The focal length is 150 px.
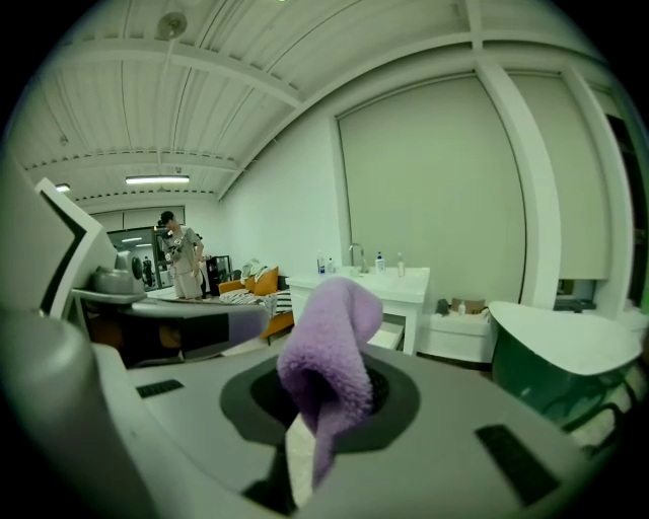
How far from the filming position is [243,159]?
90.36 inches

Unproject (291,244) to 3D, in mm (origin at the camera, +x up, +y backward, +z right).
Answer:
(211, -1919, -437)

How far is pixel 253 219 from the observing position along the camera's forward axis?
2557 millimetres

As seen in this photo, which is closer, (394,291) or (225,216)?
(394,291)

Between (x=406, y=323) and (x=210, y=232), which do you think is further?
(x=210, y=232)

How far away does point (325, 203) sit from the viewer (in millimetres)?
1504

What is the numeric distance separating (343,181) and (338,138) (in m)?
0.550

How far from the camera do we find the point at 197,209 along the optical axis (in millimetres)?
3366

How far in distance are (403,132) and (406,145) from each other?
5.68 inches

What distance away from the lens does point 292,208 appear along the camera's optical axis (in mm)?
1828

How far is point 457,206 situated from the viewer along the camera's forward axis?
92.6 cm

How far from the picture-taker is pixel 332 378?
0.184ft

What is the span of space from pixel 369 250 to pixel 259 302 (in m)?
1.193

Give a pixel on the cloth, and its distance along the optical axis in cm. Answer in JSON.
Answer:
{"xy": [330, 355], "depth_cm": 5.9}

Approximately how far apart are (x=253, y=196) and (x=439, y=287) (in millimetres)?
2990

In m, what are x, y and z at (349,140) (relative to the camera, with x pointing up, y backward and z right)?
(1.311, -1.396, 0.255)

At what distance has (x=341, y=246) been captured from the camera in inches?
57.36

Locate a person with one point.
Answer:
(182, 257)

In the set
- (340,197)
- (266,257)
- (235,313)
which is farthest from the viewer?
(266,257)
